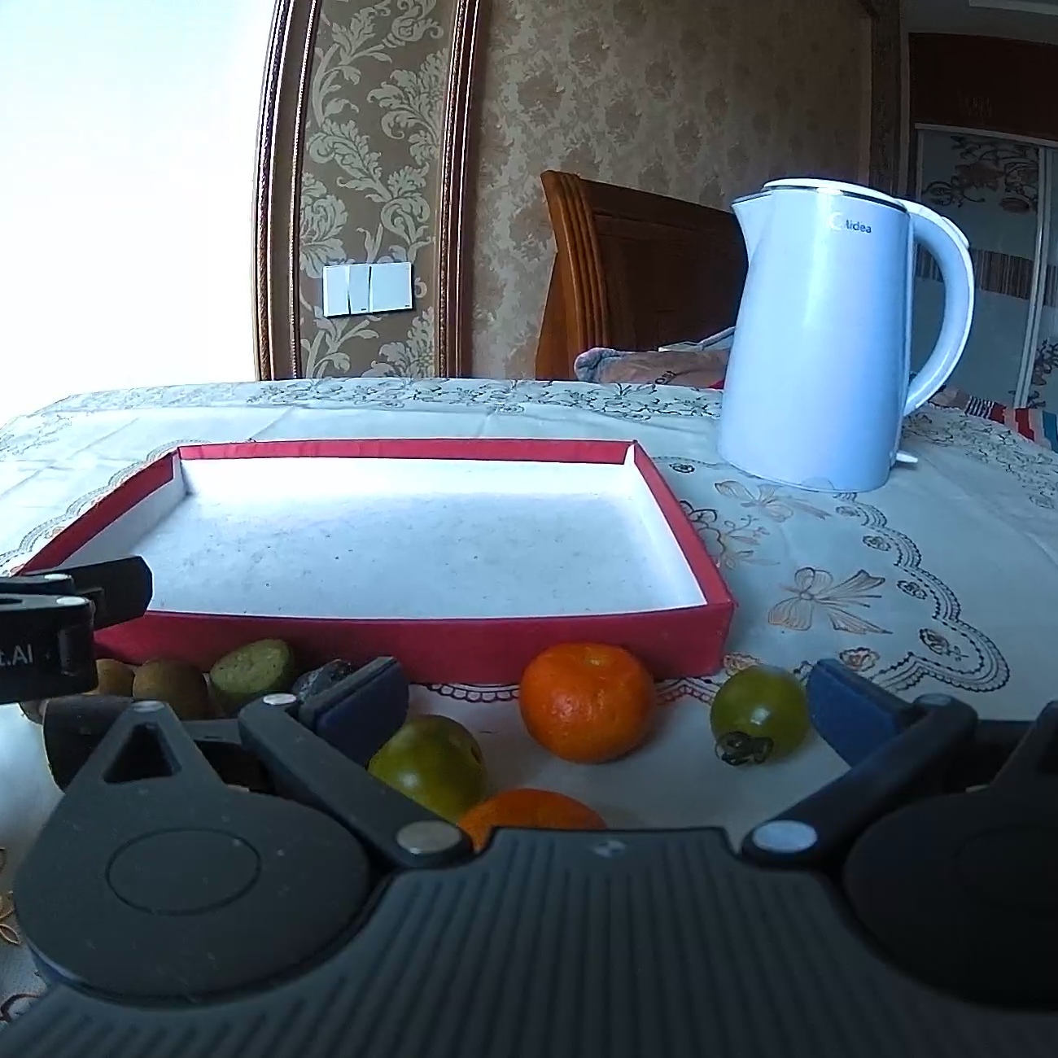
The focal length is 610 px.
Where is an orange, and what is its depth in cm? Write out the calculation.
Pixel: (586, 696)
Edges: (519, 703), (656, 703)
Span in the image = 656 − 519 = 137 px
Actual span ≈ 4.4 cm
Distance from the camera = focal length × actual span ÷ span in the image = 610 × 4.4 ÷ 137 = 19.6 cm
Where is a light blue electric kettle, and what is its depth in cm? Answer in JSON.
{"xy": [821, 391], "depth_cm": 41.9}
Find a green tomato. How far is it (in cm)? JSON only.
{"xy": [758, 710], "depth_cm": 18.0}
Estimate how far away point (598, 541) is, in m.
0.33
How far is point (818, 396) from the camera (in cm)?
42.1
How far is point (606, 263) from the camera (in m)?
1.28
